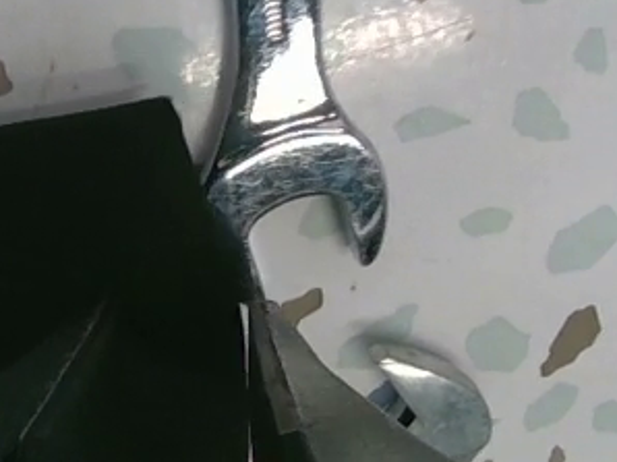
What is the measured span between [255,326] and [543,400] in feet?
0.365

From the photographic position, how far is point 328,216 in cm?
16.2

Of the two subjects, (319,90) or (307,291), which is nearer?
(319,90)

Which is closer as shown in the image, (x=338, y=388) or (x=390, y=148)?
(x=338, y=388)

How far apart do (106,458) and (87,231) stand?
38 mm

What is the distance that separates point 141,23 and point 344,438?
0.080 meters

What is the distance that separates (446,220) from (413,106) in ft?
0.093

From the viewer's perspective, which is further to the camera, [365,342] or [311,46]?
[365,342]

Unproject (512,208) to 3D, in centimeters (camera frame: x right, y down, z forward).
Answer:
(4.3, -0.5, 17.6)

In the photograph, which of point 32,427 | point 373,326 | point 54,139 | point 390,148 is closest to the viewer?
point 32,427

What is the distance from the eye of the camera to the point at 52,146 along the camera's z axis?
132 millimetres

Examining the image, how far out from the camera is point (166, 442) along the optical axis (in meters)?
0.167

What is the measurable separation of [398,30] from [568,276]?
0.077m

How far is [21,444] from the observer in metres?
0.079

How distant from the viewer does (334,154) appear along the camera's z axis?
0.507 ft

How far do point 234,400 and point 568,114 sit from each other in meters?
0.089

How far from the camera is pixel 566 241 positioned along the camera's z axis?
0.185 meters

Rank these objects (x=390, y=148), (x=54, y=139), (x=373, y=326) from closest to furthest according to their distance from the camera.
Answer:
1. (x=54, y=139)
2. (x=390, y=148)
3. (x=373, y=326)

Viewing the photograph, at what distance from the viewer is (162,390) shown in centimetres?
16.1

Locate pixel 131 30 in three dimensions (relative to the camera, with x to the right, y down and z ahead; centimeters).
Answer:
(-3.0, -3.4, 13.2)

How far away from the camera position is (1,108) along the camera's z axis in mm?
131

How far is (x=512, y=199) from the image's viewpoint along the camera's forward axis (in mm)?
175

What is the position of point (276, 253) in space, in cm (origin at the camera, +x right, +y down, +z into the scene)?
(-0.7, 0.4, 16.3)
